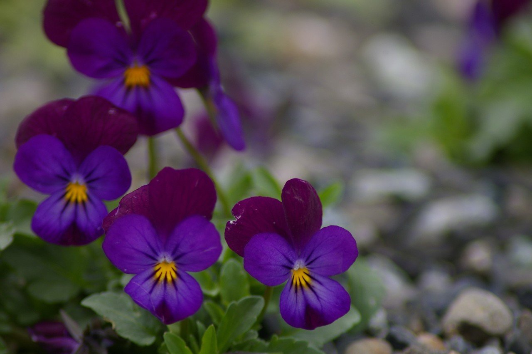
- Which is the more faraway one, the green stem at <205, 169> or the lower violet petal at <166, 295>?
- the green stem
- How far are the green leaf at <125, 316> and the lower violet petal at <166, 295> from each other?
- approx. 2.1cm
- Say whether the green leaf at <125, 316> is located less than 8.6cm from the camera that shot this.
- no
